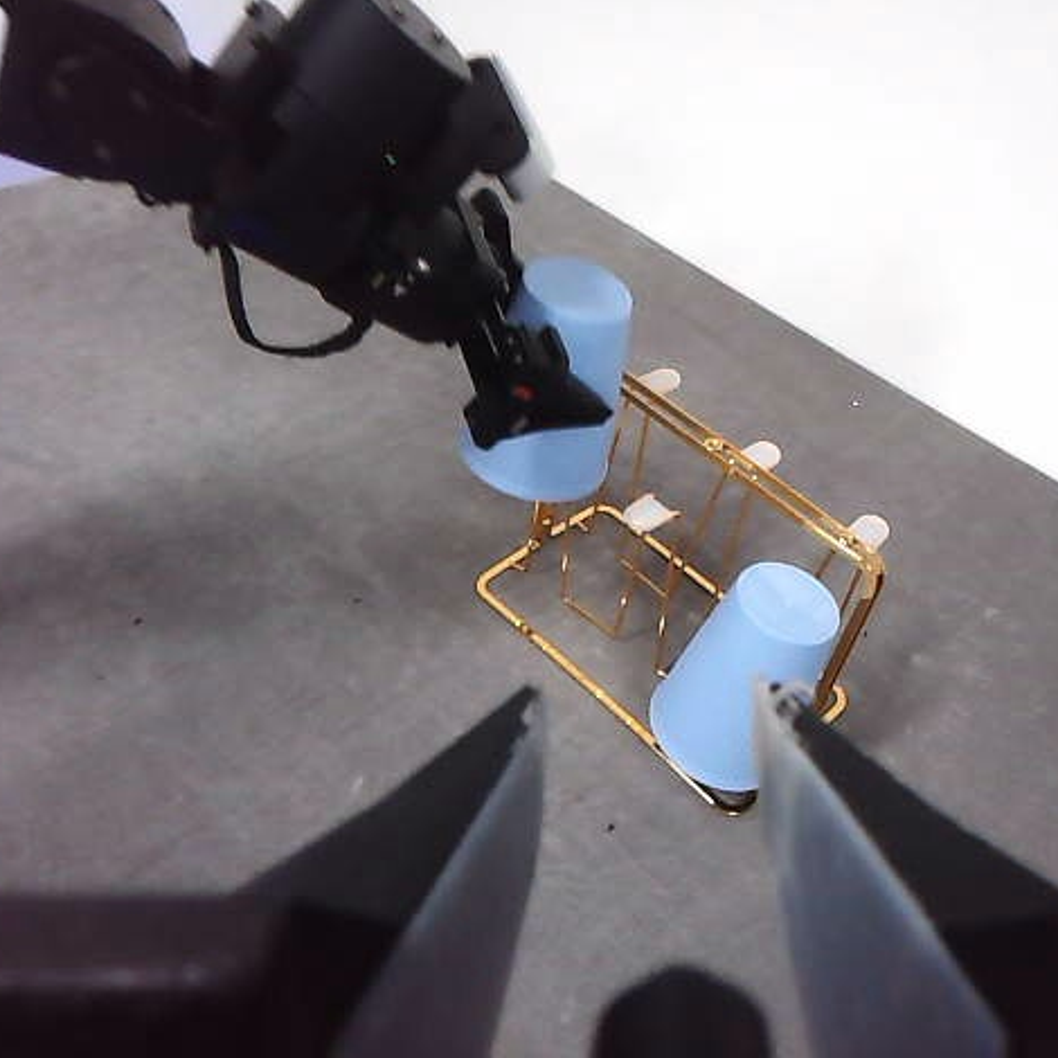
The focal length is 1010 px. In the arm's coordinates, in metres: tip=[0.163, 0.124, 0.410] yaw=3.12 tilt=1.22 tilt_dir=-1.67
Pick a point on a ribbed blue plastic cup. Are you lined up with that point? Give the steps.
Ribbed blue plastic cup: pixel (773, 629)
Spot straight below the gripper: below the image
Gap right in the image ~ 0.111 m
Gap up in the image ~ 0.248 m
Image right, in the arm's axes = (cos(yaw), sin(yaw)) = (cos(3.12), sin(3.12)) = (-1.000, 0.022)
Image up, in the arm's axes = (-sin(yaw), cos(yaw)) = (-0.022, -1.000)
Move = gap right * image right + gap up * image up = 0.111 * (-1.000, 0.022) + 0.248 * (-0.022, -1.000) = (-0.116, -0.246) m
Target = tip + move = (0.163, 0.124) + (-0.116, -0.246) = (0.047, -0.122) m
Length of the move = sqrt((-0.116)**2 + (-0.246)**2) = 0.272 m
Lined up (within 0.02 m)? 0.272 >= 0.02, so no
